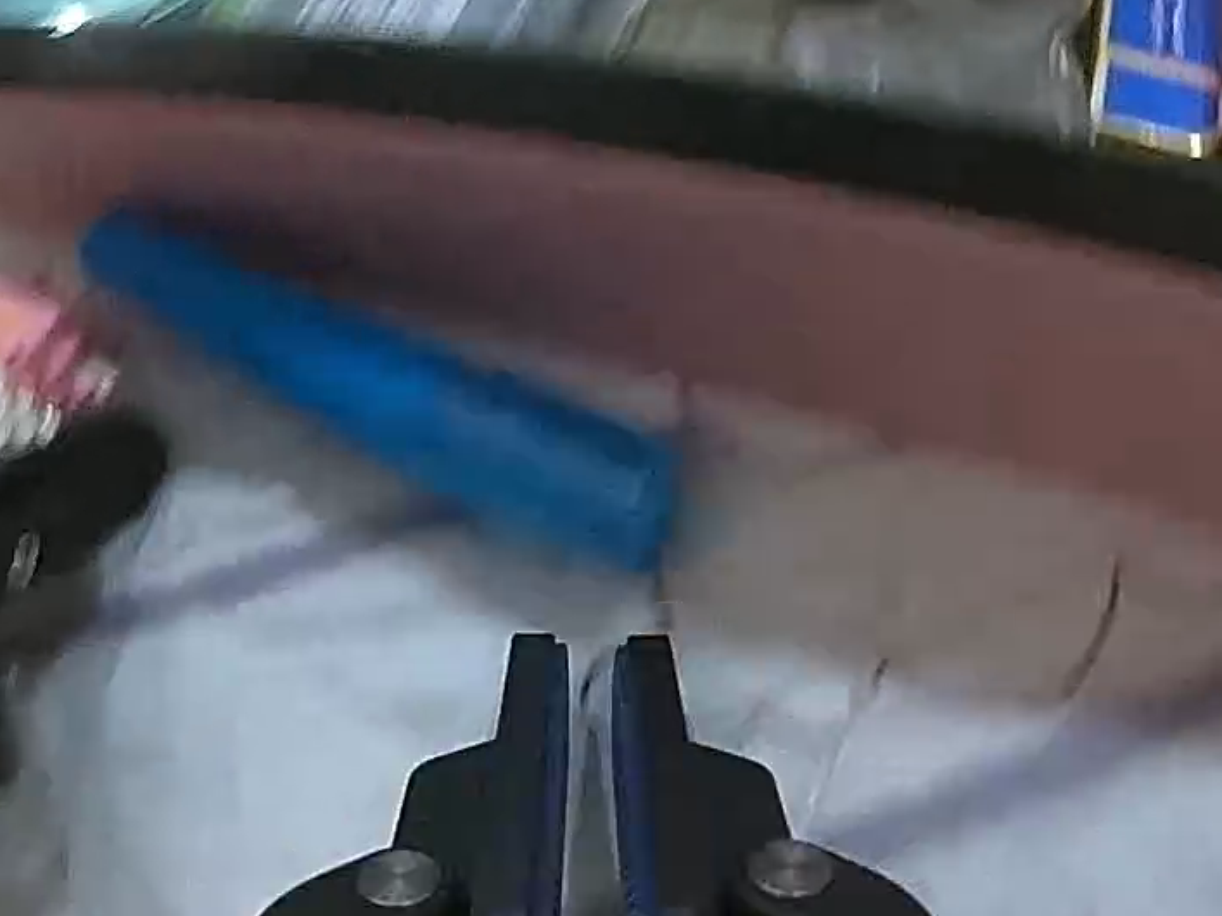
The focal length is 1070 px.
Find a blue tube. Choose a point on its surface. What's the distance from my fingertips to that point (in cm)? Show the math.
Where the fingertips would meet: at (588, 697), depth ~ 12.9 cm
Blue tube: at (509, 448), depth ~ 12.5 cm
Ahead = object depth - fingertip depth = 12.5 - 12.9 = -0.4 cm
Right of the fingertips ~ -0.9 cm
Down from the fingertips ~ -3.1 cm
Straight-line distance = sqrt(ahead**2 + right**2 + down**2) = sqrt((-0.4)**2 + (-0.9)**2 + (-3.1)**2) = 3.3 cm
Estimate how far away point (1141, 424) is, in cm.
10.1
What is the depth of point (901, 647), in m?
0.12
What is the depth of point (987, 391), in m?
0.11
